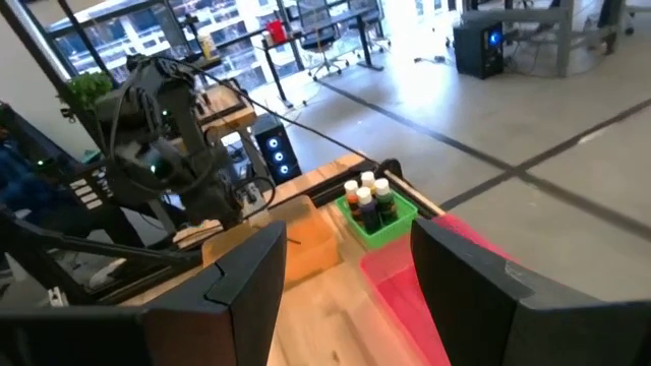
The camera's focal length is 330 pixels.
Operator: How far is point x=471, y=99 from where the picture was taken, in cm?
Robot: 307.1 centimetres.
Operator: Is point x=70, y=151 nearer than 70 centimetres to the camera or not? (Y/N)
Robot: N
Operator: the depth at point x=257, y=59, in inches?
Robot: The camera is 184.2 inches from point x=257, y=59.
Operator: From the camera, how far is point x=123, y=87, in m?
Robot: That's 0.459 metres.
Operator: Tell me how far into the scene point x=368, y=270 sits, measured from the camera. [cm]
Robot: 55.4 centimetres from the camera.
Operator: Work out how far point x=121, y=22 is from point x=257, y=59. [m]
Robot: About 1.671 metres.
